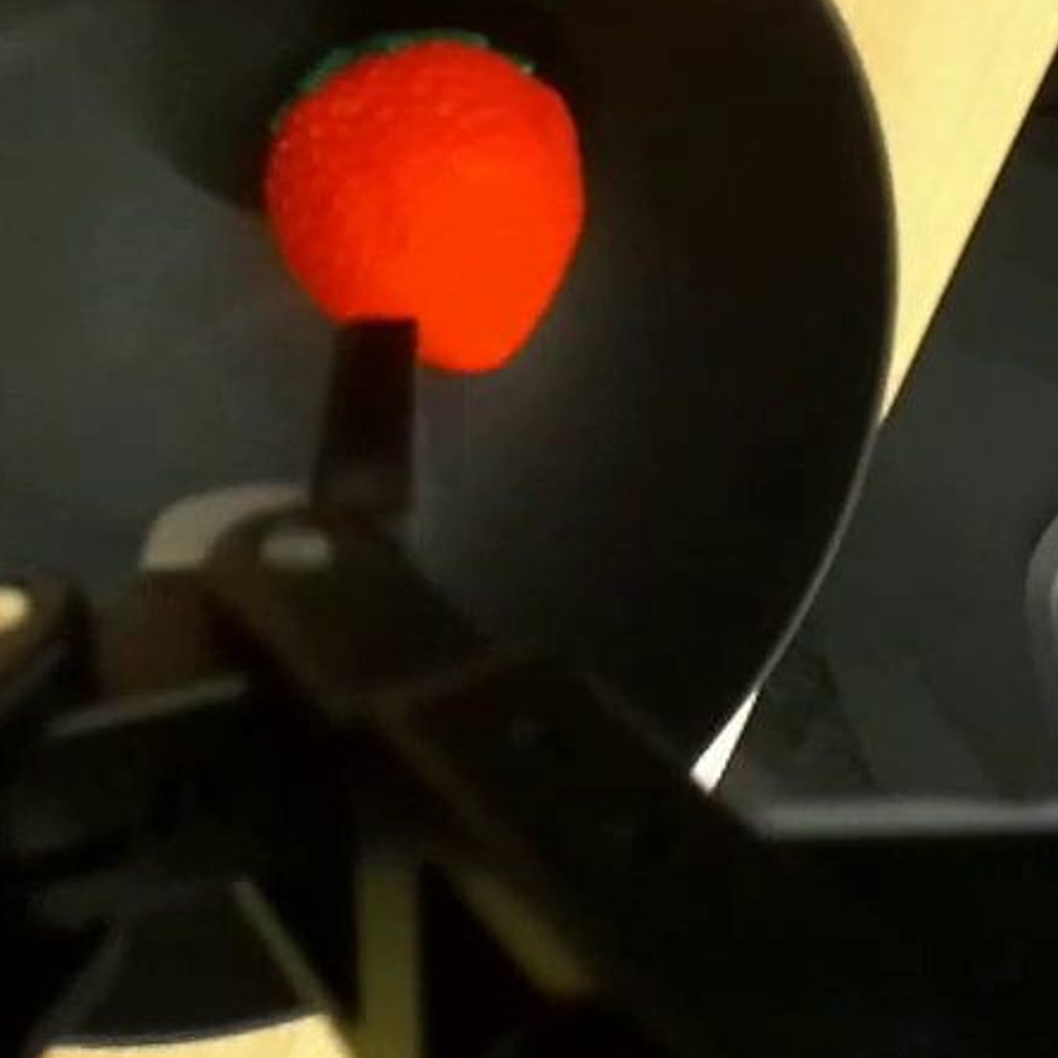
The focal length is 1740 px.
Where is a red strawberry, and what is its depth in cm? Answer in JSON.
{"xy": [433, 198], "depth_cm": 22.9}
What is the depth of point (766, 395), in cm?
27.2
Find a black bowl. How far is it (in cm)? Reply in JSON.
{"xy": [17, 91], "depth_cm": 23.8}
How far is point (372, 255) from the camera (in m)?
0.231
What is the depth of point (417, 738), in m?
0.091
